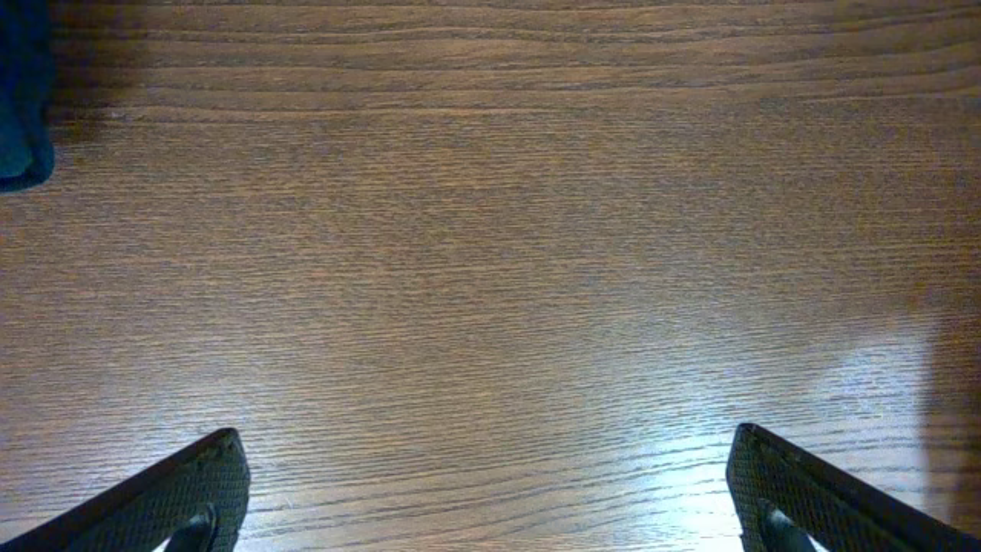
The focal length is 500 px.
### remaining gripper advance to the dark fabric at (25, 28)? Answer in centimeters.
8.6 cm.

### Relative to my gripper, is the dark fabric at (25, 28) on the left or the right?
Left.

